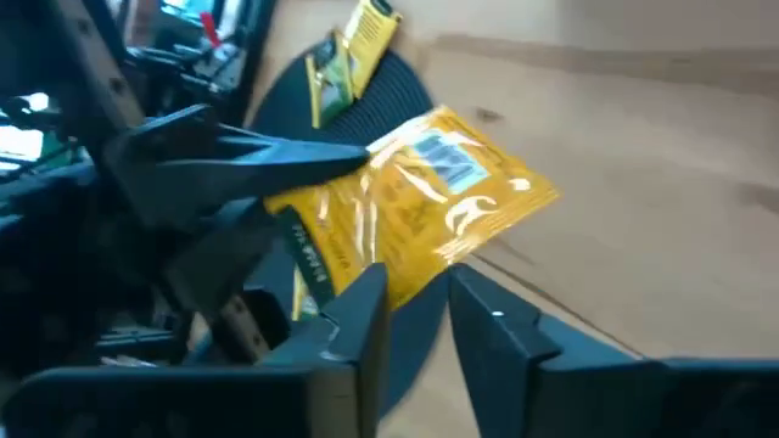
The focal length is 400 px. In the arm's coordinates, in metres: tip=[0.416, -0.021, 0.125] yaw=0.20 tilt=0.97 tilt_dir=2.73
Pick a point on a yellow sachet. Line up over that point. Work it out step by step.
Yellow sachet: pixel (440, 192)
Where the gripper would land: (424, 284)
Error right in the image ~ -0.002 m
Error up in the image ~ 0.027 m
Image right, in the arm's axes = (cos(yaw), sin(yaw)) = (cos(0.20), sin(0.20)) = (0.980, 0.199)
Image up, in the arm's axes = (-sin(yaw), cos(yaw)) = (-0.199, 0.980)
Move = error right * image right + error up * image up = -0.002 * (0.980, 0.199) + 0.027 * (-0.199, 0.980) = (-0.007, 0.026) m
Goal = tip + move = (0.416, -0.021) + (-0.007, 0.026) = (0.409, 0.005) m
Distance to move = sqrt((-0.007)**2 + 0.026**2) = 0.027 m
Lined up before moving (within 0.02 m)? 0.027 >= 0.02, so no
